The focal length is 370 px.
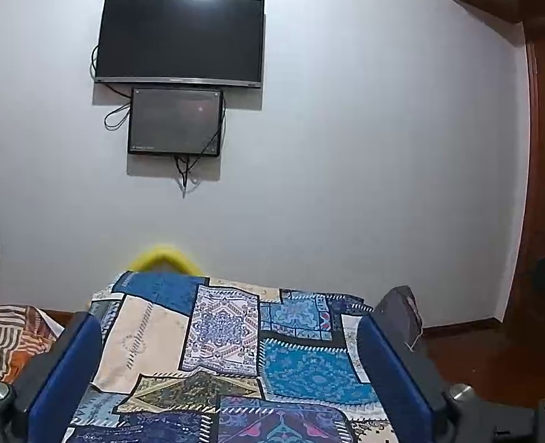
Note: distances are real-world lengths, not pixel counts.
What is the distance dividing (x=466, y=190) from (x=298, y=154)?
1.04m

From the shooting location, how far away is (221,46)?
57.23 inches

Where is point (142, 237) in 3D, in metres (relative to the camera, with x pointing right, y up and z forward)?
(-0.590, -0.074, 1.595)

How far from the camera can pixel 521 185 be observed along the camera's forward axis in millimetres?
1965

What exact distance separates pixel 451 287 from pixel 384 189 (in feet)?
2.58

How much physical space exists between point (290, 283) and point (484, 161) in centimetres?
134.6

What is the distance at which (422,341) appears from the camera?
163.7 cm

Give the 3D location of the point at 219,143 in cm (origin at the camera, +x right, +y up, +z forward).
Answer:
(-22.5, 33.7, 152.7)

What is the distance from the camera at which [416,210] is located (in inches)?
72.51

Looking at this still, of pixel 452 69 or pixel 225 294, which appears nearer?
pixel 225 294

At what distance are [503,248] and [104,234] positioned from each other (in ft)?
7.67

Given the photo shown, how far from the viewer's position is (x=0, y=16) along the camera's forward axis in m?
1.25

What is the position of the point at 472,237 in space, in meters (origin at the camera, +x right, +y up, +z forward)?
(1.208, -0.096, 1.957)

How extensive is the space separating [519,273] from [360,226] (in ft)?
3.91

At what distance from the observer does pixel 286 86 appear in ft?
5.27

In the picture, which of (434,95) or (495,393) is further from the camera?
(434,95)

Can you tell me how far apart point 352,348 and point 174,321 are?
45.6cm

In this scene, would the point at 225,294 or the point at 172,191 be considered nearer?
the point at 225,294

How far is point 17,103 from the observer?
4.470ft

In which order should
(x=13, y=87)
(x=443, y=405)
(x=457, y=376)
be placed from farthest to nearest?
(x=457, y=376) → (x=13, y=87) → (x=443, y=405)

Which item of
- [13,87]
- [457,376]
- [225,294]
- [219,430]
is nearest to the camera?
[219,430]

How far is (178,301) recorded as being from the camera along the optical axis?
2.962ft

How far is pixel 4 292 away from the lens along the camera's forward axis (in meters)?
1.48
